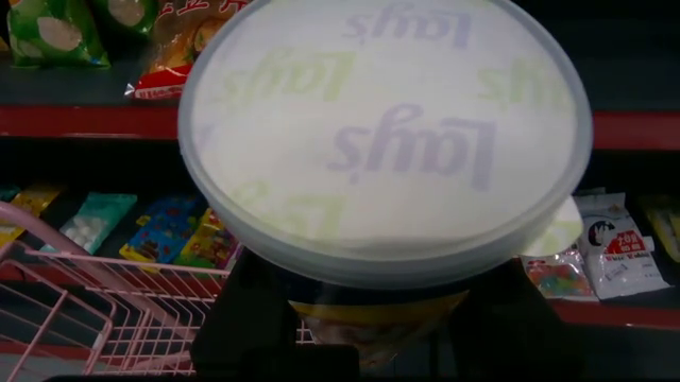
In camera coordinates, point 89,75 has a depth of 51.4 cm.
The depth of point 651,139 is 36.5 cm.
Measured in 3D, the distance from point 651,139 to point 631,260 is 43.8 cm.
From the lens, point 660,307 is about 64.1 cm away.
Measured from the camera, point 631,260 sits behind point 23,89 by 17.9 cm.
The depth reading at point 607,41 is 49.8 cm.
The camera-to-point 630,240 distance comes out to 69.3 cm.
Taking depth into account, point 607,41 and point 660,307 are 50.2 cm apart.
